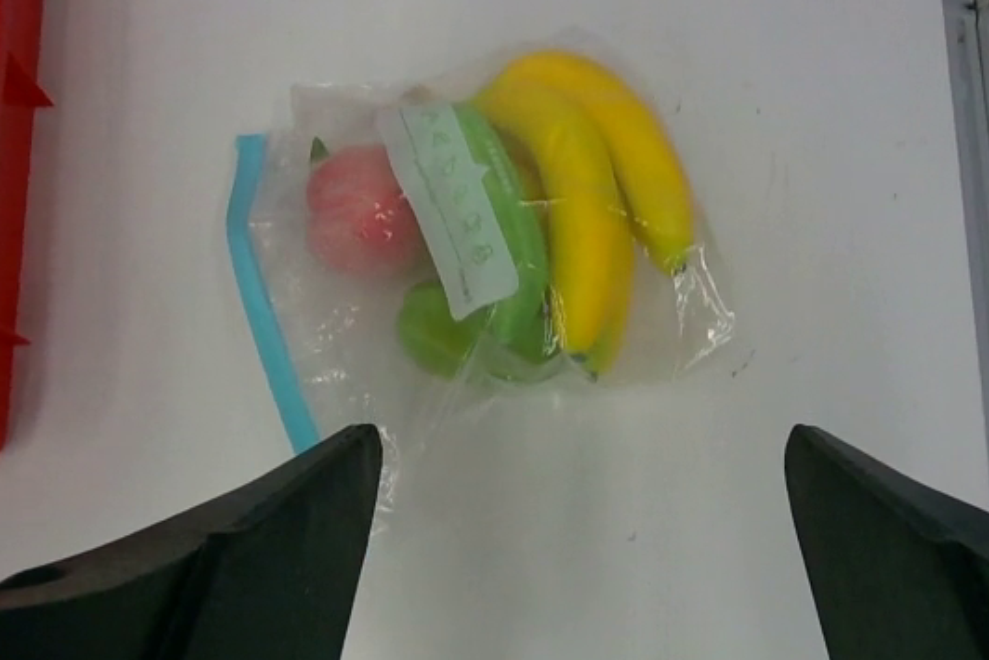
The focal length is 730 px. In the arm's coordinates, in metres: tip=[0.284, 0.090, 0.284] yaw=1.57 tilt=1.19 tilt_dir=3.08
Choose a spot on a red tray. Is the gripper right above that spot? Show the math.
Red tray: at (21, 30)
Spot straight below the gripper: (509, 535)
Gap right in the picture ≈ -0.280 m
Gap up in the picture ≈ 0.264 m
Picture right, in the arm's axes = (cos(yaw), sin(yaw)) = (cos(1.57), sin(1.57)) = (0.001, 1.000)
Picture up, in the arm's axes = (-sin(yaw), cos(yaw)) = (-1.000, 0.001)
Move = gap right × picture right + gap up × picture up = -0.280 × (0.001, 1.000) + 0.264 × (-1.000, 0.001) = (-0.264, -0.280) m
New position = tip + move = (0.284, 0.090) + (-0.264, -0.280) = (0.020, -0.190) m
Length of the move = √((-0.264)² + (-0.280)²) = 0.385 m
Lined up (within 0.02 m)? 0.385 ≥ 0.02, so no
